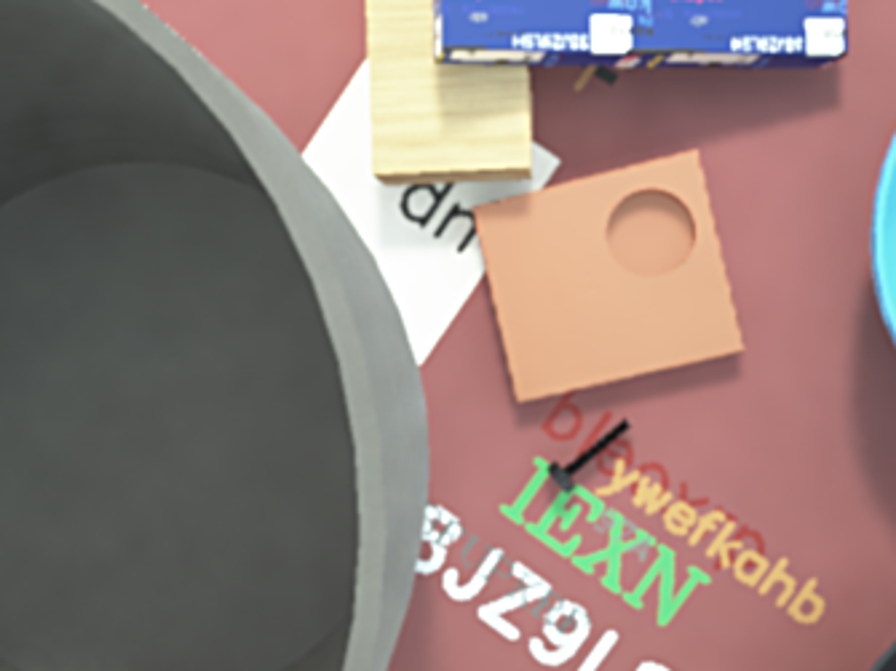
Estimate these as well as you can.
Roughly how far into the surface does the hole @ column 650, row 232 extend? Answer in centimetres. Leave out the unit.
0.6

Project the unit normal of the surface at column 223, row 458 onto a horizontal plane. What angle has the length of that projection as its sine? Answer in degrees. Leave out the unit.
0

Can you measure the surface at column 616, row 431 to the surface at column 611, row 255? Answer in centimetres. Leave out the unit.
4.9

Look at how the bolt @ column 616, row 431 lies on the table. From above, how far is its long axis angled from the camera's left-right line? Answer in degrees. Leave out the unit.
40

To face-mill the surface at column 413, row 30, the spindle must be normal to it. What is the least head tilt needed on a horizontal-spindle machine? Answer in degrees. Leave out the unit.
90

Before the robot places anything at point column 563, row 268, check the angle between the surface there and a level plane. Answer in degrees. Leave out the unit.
0

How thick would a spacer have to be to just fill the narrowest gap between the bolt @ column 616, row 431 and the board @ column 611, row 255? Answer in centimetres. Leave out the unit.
1.1

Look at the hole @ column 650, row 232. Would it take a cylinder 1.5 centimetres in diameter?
yes

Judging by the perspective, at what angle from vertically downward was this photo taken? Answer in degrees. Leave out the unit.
6

